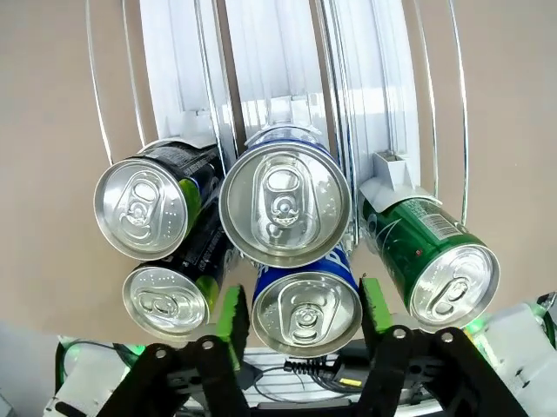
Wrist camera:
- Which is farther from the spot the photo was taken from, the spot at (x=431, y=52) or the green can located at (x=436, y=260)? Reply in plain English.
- The spot at (x=431, y=52), I'd say.
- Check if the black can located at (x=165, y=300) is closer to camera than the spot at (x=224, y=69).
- Yes.
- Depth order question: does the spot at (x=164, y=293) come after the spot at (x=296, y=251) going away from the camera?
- Yes.
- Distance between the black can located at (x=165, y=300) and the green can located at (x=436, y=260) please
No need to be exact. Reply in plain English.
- About 137 mm, straight-line.
